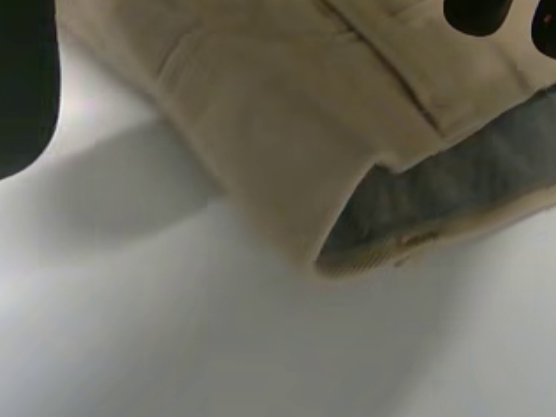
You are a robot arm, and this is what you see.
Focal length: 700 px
What's the depth of point (139, 291) in this frame? Answer: 17.2 centimeters
What depth does the camera see point (470, 310) at? Answer: 17.6 centimeters
depth of point (511, 282) Answer: 18.0 centimeters
How far is point (273, 370) from me, looking through this camera? Answer: 16.8 centimeters
Compute the depth of point (14, 375) in camera coordinates. Answer: 16.4 centimeters
Need depth of point (138, 324) from the camera. Answer: 16.9 centimeters
how far is point (14, 375) from point (138, 324) in real life Answer: 2.9 centimeters
